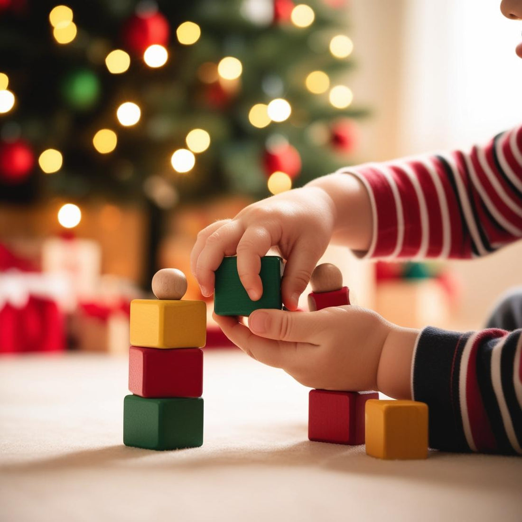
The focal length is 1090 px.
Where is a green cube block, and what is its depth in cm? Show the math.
Location: (163, 422)
Opposite edges: (123, 421), (202, 423)
Size in pixels = √((202 - 123)² + (423 - 421)²) = 79 px
True size ≈ 4.8 cm
Depth = focal length · true size / size in pixels = 1090 · 4.8 / 79 = 66.2 cm
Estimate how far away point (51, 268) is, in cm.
138.7
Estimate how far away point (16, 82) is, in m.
1.396
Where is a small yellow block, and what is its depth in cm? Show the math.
Location: (168, 323)
Opposite edges: (130, 322), (206, 324)
Size in pixels = √((206 - 130)² + (324 - 322)²) = 76 px
True size ≈ 4.6 cm
Depth = focal length · true size / size in pixels = 1090 · 4.6 / 76 = 66.0 cm
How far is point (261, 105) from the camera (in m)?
1.549
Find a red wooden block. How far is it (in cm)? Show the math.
Location: (166, 372)
Opposite edges: (129, 370), (202, 374)
Size in pixels = √((202 - 129)² + (374 - 370)²) = 73 px
True size ≈ 4.5 cm
Depth = focal length · true size / size in pixels = 1090 · 4.5 / 73 = 67.2 cm
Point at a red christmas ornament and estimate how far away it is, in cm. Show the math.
Location: (145, 32)
Opposite edges: (123, 40), (168, 24)
Size in pixels = √((168 - 123)² + (40 - 24)²) = 48 px
True size ≈ 6.1 cm
Depth = focal length · true size / size in pixels = 1090 · 6.1 / 48 = 138.5 cm
